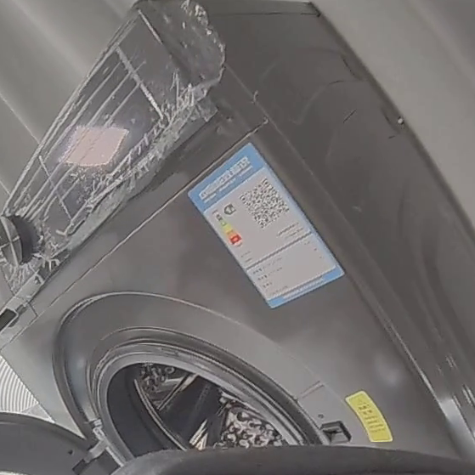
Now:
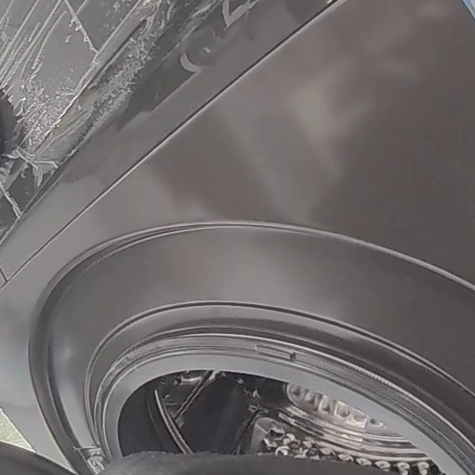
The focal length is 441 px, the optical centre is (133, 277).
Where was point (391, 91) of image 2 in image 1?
[184, 244]
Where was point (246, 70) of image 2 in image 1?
[132, 232]
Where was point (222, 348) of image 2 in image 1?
[147, 350]
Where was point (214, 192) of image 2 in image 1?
[129, 279]
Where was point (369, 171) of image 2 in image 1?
[183, 274]
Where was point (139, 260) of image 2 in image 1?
[105, 306]
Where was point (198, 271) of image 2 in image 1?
[131, 312]
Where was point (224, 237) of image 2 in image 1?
[138, 297]
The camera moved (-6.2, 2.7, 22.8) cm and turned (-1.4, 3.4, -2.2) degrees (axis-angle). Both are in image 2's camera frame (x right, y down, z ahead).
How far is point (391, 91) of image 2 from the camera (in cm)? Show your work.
In image 1: (184, 244)
Lens distortion: too large to triangulate
Estimated depth: about 12.5 cm
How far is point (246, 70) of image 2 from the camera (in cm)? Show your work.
In image 1: (132, 232)
Lens distortion: too large to triangulate
Estimated depth: about 14.8 cm
